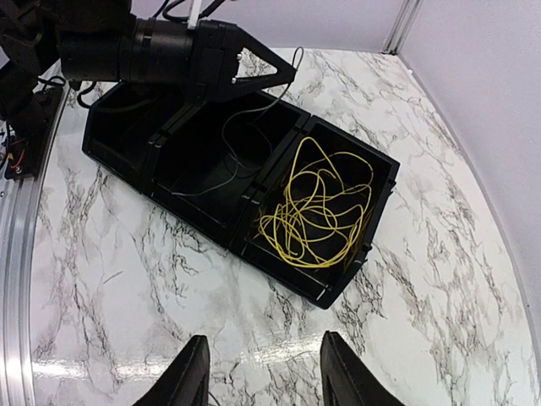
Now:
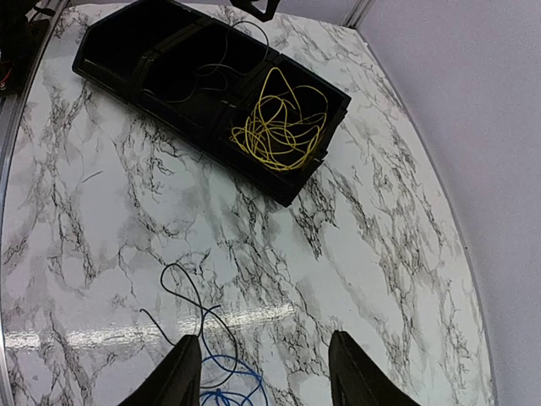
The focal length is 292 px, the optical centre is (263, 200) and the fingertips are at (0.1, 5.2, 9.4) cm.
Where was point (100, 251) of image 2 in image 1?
[126, 357]
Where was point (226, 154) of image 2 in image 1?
[253, 256]
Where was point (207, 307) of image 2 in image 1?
out of view
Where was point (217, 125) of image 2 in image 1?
[239, 226]
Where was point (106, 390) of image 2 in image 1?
out of view
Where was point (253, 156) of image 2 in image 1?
[284, 258]
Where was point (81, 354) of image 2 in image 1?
out of view
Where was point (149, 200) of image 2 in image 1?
[173, 305]
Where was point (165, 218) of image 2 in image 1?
[191, 325]
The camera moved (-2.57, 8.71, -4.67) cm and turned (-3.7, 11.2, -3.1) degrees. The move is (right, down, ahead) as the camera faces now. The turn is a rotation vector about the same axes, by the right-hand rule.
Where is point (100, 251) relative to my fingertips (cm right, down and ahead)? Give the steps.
Same point in image 1: (126, 357)
Lens distortion: too large to triangulate
Depth by eye ≈ 27.7 cm
Right of the camera ≈ -17.6 cm
Down from the camera ≈ 5.5 cm
From the fingertips = (right, down, depth) - fingertips = (-17.6, 5.5, 27.7) - (0.1, 5.2, 9.4) = (-17.7, 0.3, 18.3) cm
Is that point where the fingertips would close? no
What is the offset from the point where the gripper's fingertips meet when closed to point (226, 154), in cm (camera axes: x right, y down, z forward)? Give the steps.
Same point in image 1: (253, 256)
Lens distortion: small
Corrected for the turn = (253, 256) rotated by (3.7, -11.2, 3.1) degrees = (193, 236)
Parallax in y = 236 - 154 = 82 px
Pixels from centre = 236 - 200 = 36 px
Depth = (focal length * move down - pixels from centre * move ahead) / parallax = (292 * 8.71 - 36 * (-4.67)) / 82 = (2543.32 - (-168.12)) / 82 = 2711.44 / 82 = 33.1 cm
Right of the camera ≈ -4.3 cm
Down from the camera ≈ -5.3 cm
From the fingertips = (right, down, depth) - fingertips = (-4.3, -5.3, 33.1) - (0.1, 5.2, 9.4) = (-4.4, -10.5, 23.7) cm
Is that point where the fingertips would close? no
